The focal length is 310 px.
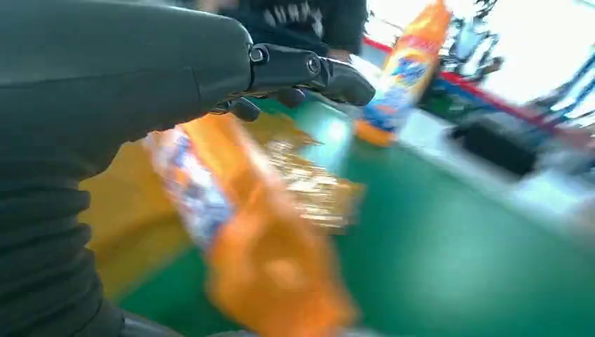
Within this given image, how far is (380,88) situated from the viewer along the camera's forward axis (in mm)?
535

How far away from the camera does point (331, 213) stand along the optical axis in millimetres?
324

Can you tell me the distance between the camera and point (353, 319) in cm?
24.7

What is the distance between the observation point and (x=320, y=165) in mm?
433

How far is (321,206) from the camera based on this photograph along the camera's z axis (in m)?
0.329

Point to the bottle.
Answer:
[238,231]
